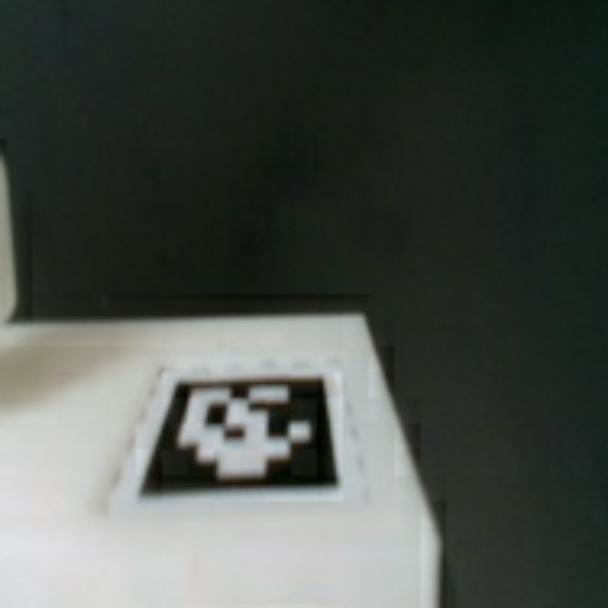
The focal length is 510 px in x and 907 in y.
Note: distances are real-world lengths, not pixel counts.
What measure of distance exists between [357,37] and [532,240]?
0.053 metres

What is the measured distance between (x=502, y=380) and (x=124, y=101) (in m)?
0.105

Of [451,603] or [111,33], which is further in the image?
[451,603]

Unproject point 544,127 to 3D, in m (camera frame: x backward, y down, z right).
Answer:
(-0.128, -0.024, 0.060)

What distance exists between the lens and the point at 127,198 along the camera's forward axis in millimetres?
128

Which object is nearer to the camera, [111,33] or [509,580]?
[111,33]

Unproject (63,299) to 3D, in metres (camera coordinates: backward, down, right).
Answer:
(-0.132, -0.001, -0.062)

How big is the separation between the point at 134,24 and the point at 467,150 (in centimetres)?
8.3

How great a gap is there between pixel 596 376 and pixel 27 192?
0.492ft

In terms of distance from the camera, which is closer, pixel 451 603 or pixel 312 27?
pixel 312 27

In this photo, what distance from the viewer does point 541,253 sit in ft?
0.435

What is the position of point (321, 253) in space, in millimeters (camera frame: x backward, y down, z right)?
(-131, -7, 5)

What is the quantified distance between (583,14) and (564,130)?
0.016 m

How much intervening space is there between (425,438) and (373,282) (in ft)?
0.094

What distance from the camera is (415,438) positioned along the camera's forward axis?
0.139 metres

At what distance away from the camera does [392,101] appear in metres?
0.126

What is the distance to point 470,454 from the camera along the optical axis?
0.140 metres

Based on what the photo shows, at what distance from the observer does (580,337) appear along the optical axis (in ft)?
0.446

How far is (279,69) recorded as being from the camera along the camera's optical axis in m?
0.125

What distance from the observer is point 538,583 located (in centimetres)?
14.6

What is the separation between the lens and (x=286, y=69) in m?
0.125
